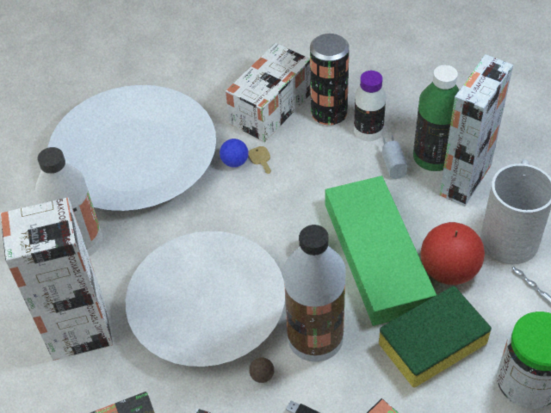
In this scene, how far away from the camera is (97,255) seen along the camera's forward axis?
1199mm

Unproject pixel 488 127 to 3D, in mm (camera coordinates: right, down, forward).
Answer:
(266, -98, 1144)

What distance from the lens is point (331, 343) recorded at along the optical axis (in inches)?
41.95

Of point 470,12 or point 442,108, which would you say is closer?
point 442,108

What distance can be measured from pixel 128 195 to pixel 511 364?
0.553 metres

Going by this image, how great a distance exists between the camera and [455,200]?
122.3 cm

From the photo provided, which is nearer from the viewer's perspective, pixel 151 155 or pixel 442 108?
pixel 442 108

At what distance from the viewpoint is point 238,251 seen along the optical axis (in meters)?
1.174

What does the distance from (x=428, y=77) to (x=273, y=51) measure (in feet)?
0.788

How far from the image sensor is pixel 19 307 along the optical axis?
1.155m

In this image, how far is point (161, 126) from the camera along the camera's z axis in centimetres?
133.1

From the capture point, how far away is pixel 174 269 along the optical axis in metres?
1.170

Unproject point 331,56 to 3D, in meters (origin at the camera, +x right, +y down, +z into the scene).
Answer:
(0.075, -0.199, 1.220)

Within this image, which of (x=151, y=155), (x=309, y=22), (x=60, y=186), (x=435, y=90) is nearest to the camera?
(x=60, y=186)

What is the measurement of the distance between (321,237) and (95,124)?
51.4 cm

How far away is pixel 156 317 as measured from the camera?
1128 mm

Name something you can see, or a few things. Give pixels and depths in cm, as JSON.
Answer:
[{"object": "jar", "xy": [536, 360], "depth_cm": 96.3}, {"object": "bottle", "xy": [314, 297], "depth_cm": 97.9}, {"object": "ball", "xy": [261, 370], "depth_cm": 105.5}, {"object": "sponge", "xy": [434, 335], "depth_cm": 106.4}]

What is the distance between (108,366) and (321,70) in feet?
1.562
